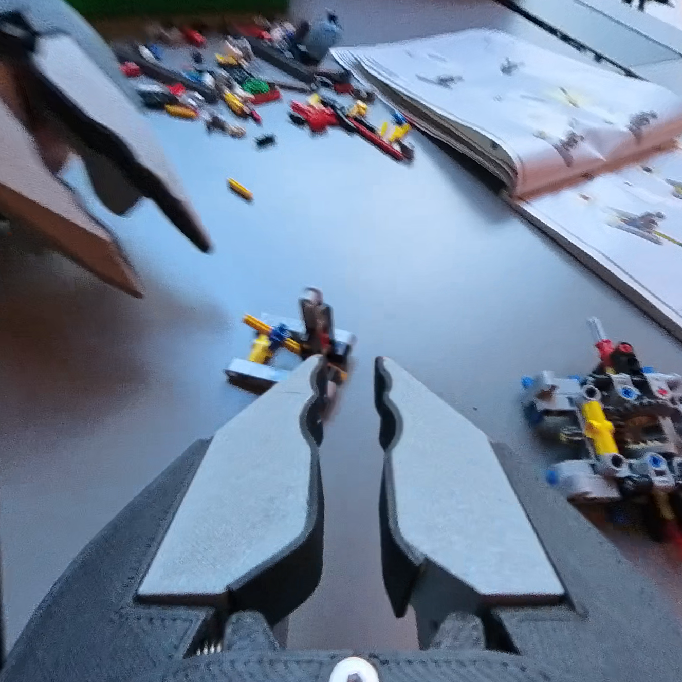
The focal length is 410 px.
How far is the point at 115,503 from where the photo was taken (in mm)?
163

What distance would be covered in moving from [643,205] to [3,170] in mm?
370

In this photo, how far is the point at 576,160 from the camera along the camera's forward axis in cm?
31.7

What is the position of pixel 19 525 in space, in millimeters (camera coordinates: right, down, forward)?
(-126, 74, 157)

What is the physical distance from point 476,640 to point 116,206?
0.265 meters

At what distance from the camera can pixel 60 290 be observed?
24.0cm

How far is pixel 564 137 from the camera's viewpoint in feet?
1.061

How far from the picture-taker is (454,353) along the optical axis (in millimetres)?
221

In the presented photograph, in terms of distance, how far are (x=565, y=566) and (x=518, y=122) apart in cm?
35.3

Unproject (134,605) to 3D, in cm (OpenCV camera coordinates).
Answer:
(-3.1, 4.0, 5.7)

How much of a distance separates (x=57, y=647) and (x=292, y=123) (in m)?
0.384

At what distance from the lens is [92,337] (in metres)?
0.219

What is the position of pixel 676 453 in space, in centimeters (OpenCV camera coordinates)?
(14.0, 4.9, 16.3)

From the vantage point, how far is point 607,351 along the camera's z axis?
20.1cm

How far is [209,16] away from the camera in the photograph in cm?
50.6

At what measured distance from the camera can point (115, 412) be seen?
19.1cm
